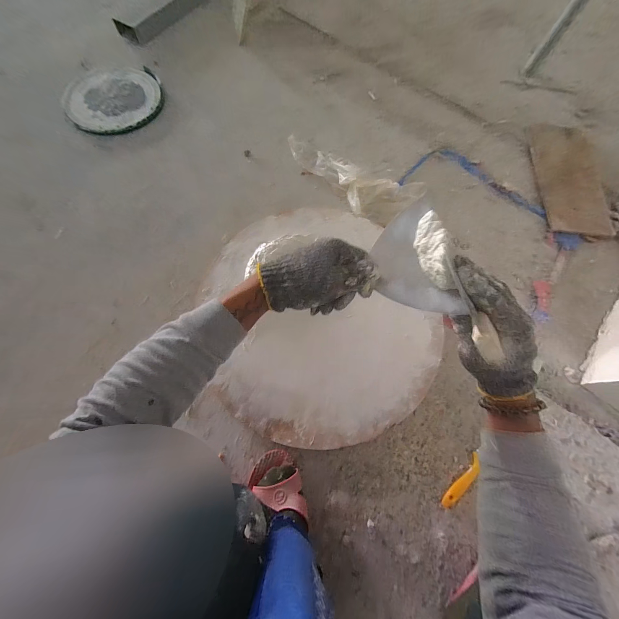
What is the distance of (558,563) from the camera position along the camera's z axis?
26.4 centimetres

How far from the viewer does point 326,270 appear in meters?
0.279

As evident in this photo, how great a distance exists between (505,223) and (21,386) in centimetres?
140.7

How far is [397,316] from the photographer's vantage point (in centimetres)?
64.8

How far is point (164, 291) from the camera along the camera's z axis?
67.4 centimetres

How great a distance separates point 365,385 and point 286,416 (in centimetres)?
19.1

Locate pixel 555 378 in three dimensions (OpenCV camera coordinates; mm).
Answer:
(619, 173, 668)

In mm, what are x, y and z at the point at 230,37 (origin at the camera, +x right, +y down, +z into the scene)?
(-310, -1058, 1035)

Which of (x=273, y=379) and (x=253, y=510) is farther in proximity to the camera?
(x=273, y=379)

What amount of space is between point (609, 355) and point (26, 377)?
147.8 centimetres

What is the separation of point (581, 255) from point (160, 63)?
1.546 m

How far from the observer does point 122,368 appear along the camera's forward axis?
26.7 centimetres

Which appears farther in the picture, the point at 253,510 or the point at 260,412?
the point at 260,412

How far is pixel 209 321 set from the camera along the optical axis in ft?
0.926

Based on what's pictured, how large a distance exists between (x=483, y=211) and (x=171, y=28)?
1.347 m

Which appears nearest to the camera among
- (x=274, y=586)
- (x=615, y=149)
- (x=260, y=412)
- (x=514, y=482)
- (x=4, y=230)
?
(x=274, y=586)

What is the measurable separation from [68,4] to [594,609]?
2032 millimetres

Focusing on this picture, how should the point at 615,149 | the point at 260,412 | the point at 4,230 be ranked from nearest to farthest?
1. the point at 260,412
2. the point at 4,230
3. the point at 615,149

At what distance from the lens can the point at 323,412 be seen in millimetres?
580

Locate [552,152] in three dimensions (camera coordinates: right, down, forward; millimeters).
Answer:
(813, -526, 888)

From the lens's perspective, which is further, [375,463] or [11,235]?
[11,235]

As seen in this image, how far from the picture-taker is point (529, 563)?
0.272m

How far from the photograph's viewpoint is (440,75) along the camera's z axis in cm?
101.8
